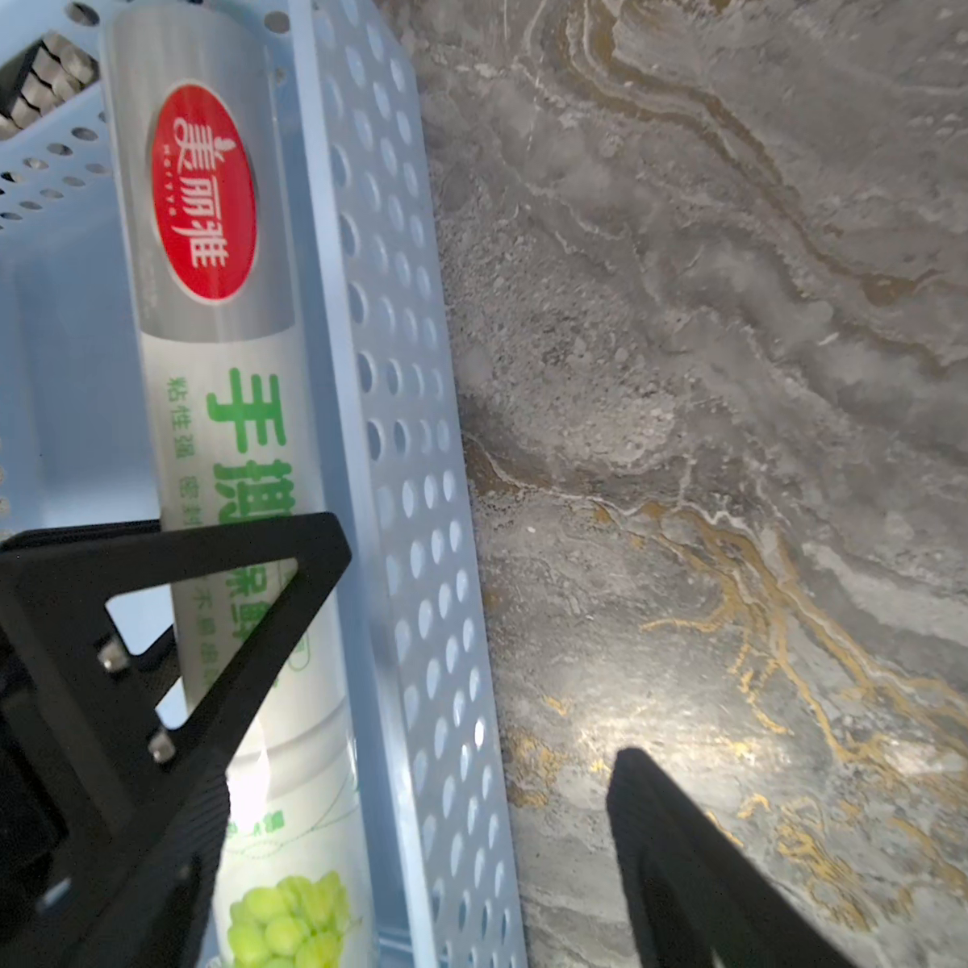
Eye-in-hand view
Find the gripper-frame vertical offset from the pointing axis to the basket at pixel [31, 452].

Down: 2.7cm

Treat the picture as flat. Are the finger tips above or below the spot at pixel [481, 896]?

Above

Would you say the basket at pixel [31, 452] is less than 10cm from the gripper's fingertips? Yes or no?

No

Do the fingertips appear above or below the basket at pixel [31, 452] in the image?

Below

